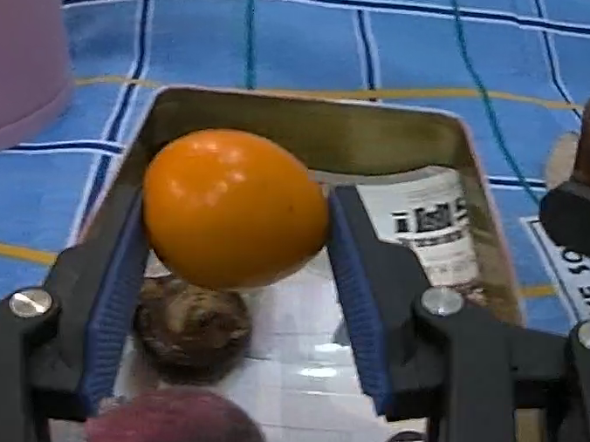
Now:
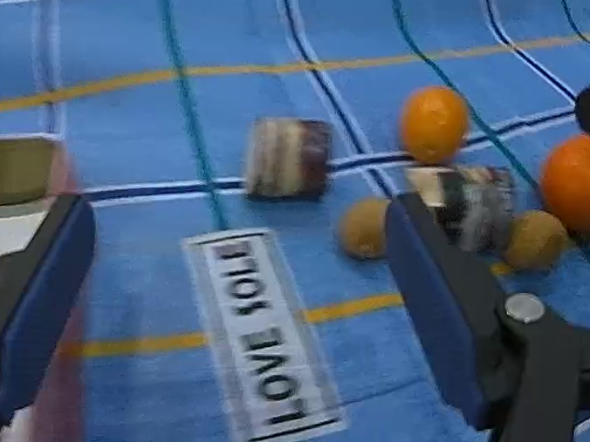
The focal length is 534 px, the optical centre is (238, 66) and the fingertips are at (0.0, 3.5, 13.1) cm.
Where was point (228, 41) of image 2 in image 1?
[508, 74]
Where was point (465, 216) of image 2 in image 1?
out of view
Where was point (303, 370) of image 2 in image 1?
out of view
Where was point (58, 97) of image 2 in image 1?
[379, 95]
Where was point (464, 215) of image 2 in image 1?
out of view
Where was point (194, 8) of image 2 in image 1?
[482, 43]
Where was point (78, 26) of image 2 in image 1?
[391, 38]
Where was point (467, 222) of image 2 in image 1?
out of view
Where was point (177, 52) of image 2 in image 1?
[476, 76]
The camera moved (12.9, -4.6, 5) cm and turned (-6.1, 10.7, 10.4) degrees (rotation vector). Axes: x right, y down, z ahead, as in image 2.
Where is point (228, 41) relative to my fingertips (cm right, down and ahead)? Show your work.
In image 1: (508, 74)
Lens distortion: too large to triangulate
Depth ≈ 32.7 cm
Right of the camera = (x − centre x) × depth / focal length = (228 − 238) × 32.7 / 534 = -0.6 cm
Down from the camera = (y − centre y) × depth / focal length = (41 − 66) × 32.7 / 534 = -1.5 cm
From the fingertips = (right, down, depth) − fingertips = (-0.6, -1.5, 32.7) − (0.0, 3.5, 13.1) = (-0.6, -5.0, 19.6) cm
Between the fingers? no
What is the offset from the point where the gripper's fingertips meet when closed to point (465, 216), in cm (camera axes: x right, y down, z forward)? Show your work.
In image 1: out of view, so can't triangulate
Depth ≈ 18.8 cm
Right of the camera ≈ 8.8 cm
Down from the camera ≈ 5.8 cm
From the fingertips = (right, down, depth) − fingertips = (8.8, 5.8, 18.8) − (0.0, 3.5, 13.1) = (8.8, 2.3, 5.7) cm
Between the fingers? no
